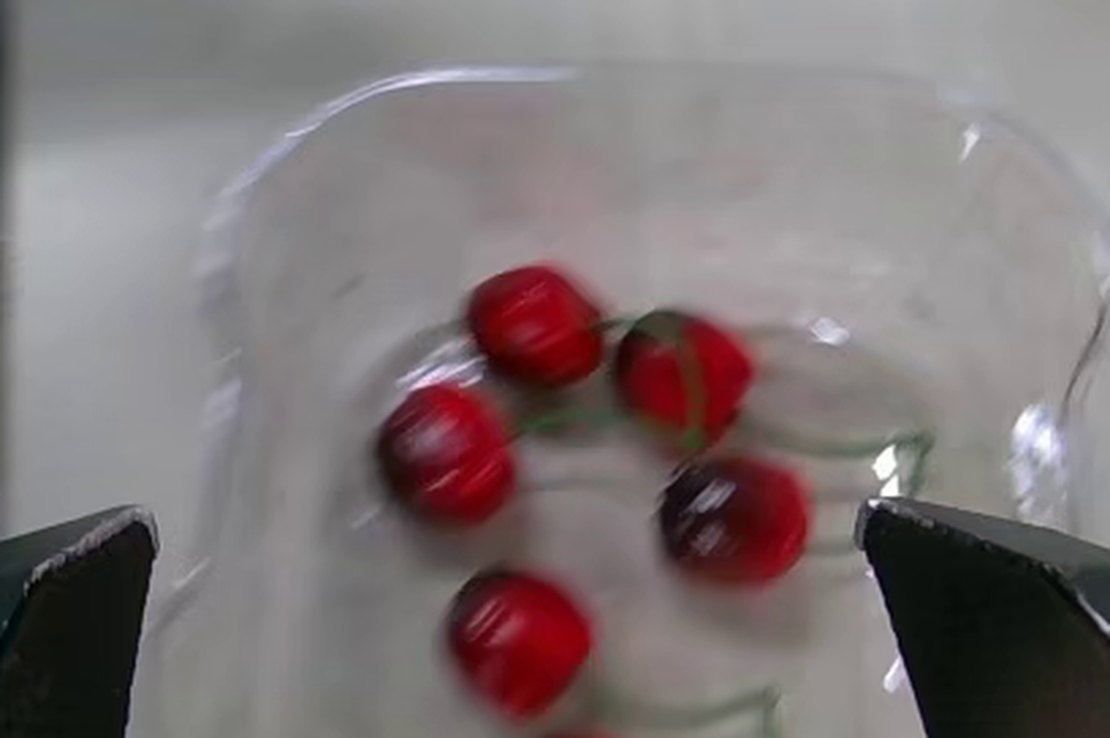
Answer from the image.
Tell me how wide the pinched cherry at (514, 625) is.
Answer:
About 2.9 centimeters.
